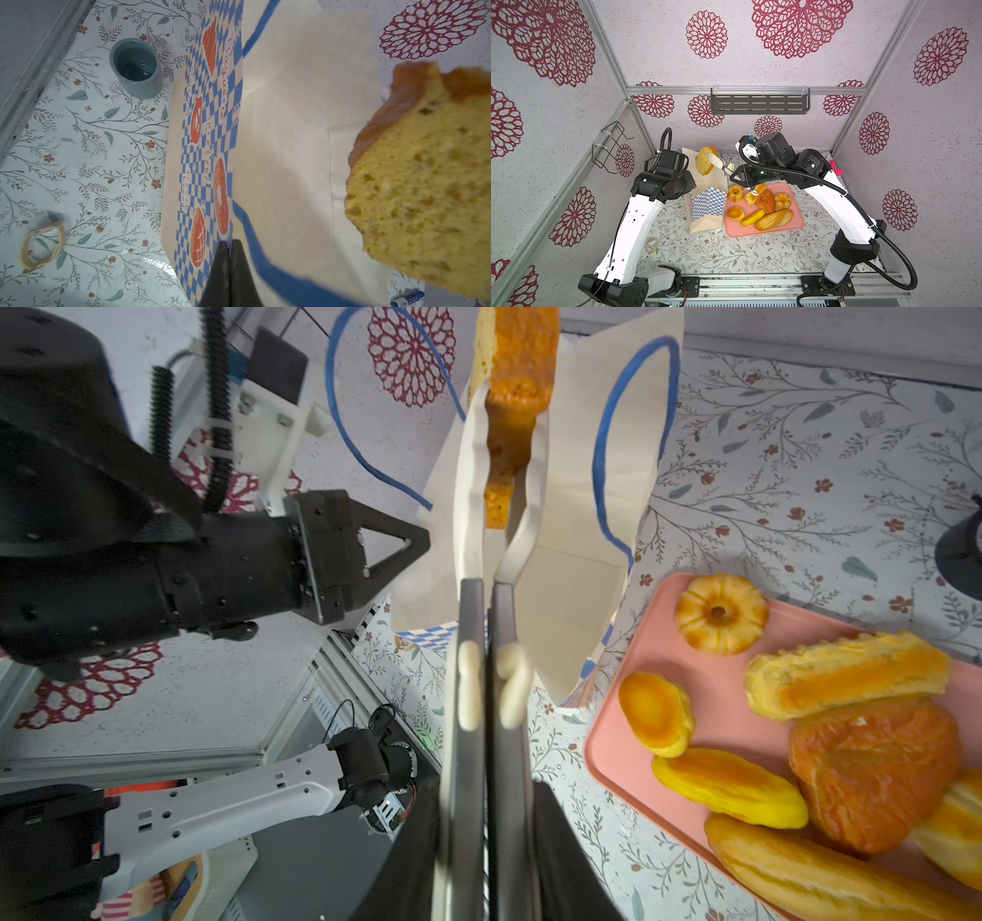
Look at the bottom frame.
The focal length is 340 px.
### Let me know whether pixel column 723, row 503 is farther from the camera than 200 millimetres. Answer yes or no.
Yes

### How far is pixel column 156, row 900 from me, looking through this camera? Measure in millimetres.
583 millimetres

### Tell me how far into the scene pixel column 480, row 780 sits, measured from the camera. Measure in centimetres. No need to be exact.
8 centimetres

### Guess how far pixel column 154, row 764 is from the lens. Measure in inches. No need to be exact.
23 inches

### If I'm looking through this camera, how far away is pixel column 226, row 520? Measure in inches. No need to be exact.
7 inches

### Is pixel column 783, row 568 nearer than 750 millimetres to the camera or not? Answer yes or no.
Yes

